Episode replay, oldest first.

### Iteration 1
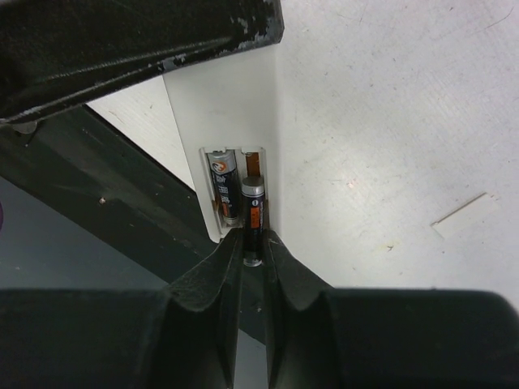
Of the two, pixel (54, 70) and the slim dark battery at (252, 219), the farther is the slim dark battery at (252, 219).
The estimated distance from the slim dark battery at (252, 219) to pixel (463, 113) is 24cm.
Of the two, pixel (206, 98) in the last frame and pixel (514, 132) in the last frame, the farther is pixel (514, 132) in the last frame.

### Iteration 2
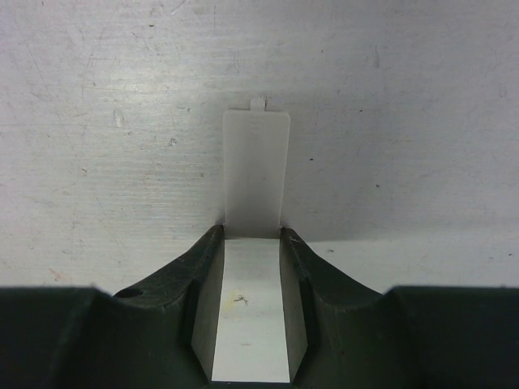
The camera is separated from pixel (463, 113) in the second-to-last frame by 27cm.
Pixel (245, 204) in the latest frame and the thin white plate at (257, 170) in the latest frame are 2cm apart.
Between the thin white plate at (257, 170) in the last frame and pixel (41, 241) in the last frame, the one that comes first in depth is the thin white plate at (257, 170) in the last frame.
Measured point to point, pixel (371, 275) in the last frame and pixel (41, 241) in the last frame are 17cm apart.
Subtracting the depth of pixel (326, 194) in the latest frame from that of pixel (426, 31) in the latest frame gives -4cm.
